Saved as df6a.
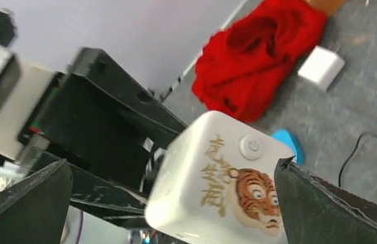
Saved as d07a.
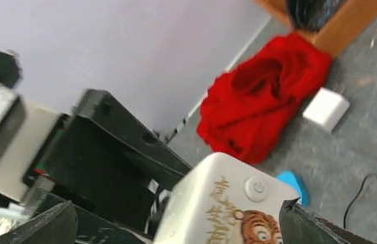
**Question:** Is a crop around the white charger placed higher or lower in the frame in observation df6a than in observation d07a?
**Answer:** Higher.

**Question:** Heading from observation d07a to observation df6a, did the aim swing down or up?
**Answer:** Down.

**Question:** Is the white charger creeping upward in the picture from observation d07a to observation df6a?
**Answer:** Yes.

